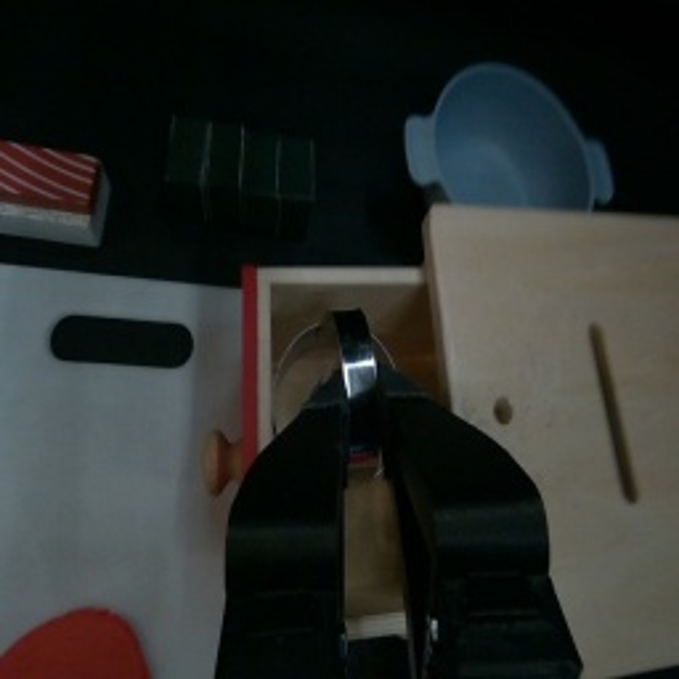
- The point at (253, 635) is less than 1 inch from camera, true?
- No
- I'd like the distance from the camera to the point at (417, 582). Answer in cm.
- 10.4 centimeters
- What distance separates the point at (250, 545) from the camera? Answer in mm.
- 72 millimeters
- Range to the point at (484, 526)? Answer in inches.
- 2.8 inches
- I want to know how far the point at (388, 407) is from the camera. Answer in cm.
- 11.1 centimeters
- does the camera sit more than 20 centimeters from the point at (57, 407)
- Yes
